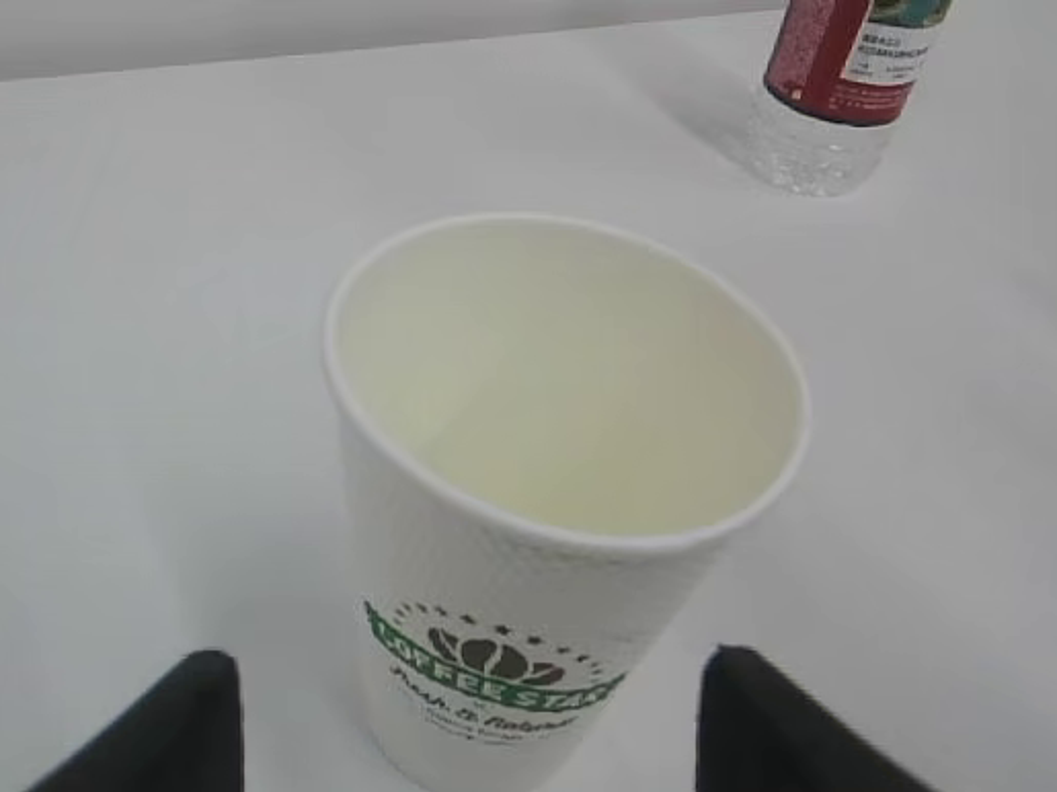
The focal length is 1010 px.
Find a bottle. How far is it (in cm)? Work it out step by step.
Position in the image: (850, 56)
Edge pixels: (770, 59), (903, 107)
Size in the image = √((903 − 770)² + (107 − 59)²) = 141 px
Real size ≈ 5.7 cm
Distance = focal length × real size / size in the image = 1010 × 5.7 / 141 = 40.8 cm
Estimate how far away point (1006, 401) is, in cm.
36.5
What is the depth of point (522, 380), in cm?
21.8
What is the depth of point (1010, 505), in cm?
32.8
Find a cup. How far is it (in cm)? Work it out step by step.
Position in the image: (571, 409)
Edge pixels: (547, 217), (604, 707)
Size in the image = √((604 − 547)² + (707 − 217)²) = 493 px
Real size ≈ 9.9 cm
Distance = focal length × real size / size in the image = 1010 × 9.9 / 493 = 20.3 cm
